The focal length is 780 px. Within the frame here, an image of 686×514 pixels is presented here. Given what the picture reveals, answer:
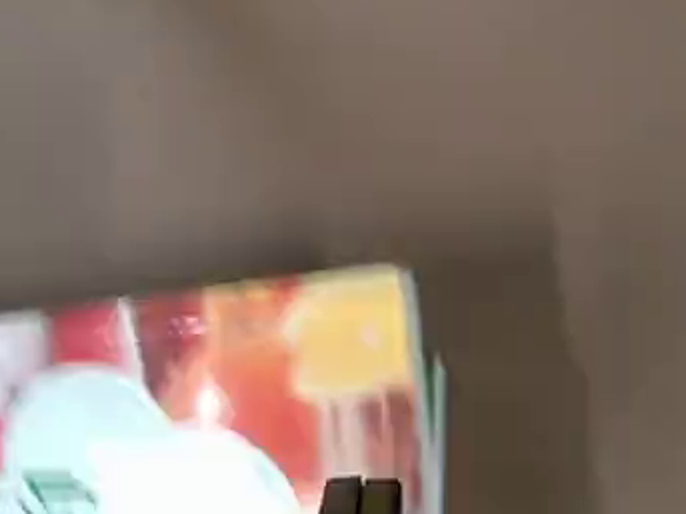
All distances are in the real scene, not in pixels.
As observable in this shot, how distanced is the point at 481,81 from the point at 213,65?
0.095 m

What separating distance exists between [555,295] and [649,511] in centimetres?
6.8

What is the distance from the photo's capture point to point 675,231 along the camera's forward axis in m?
0.228

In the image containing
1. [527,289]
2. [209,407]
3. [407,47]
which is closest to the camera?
[209,407]

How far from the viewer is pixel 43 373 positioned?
214mm

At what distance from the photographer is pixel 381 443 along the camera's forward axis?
0.186m

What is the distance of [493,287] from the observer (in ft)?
0.787

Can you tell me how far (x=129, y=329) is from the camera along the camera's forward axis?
20.7cm

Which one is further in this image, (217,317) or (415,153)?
(415,153)

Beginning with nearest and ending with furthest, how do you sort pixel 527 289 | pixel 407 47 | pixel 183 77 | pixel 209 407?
pixel 209 407
pixel 527 289
pixel 407 47
pixel 183 77

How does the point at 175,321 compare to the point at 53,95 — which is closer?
the point at 175,321

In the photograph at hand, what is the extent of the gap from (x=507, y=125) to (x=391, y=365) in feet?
0.326

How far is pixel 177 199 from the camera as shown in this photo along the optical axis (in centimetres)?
27.3

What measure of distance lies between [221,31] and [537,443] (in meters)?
0.177

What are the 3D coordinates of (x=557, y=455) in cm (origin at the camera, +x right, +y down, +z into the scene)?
(6.4, 5.9, 22.8)

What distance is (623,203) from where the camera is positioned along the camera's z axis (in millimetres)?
233

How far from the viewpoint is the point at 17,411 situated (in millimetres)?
215

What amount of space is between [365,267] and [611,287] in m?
0.078

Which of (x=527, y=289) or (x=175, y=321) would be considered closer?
(x=175, y=321)

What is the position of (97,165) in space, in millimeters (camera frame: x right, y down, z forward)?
(-87, -33, 283)

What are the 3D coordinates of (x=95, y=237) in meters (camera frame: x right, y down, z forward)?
(-0.086, -0.007, 0.279)

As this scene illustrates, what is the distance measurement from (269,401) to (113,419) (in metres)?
0.043

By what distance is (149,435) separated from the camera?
20.2 cm
